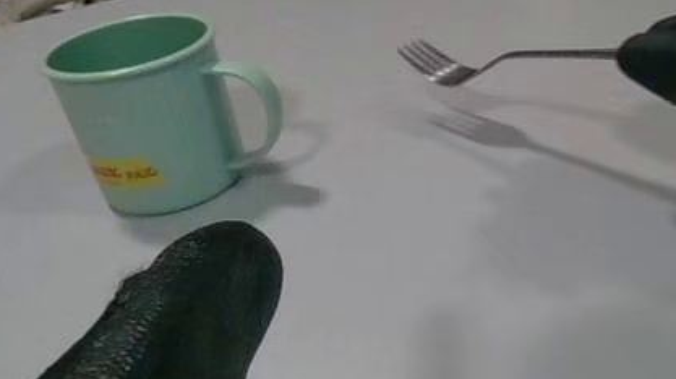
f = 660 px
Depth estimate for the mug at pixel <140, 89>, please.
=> 11.3 in
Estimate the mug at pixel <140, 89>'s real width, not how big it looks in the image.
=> 3.5 in
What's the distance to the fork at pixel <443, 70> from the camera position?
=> 15.1 in
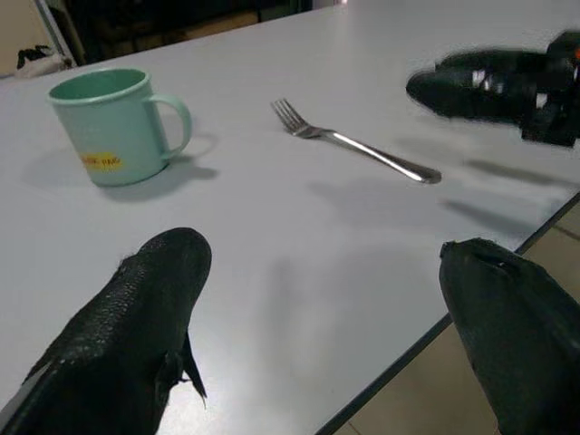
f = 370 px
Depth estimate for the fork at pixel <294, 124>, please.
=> 14.9 in
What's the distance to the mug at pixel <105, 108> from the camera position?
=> 10.6 in
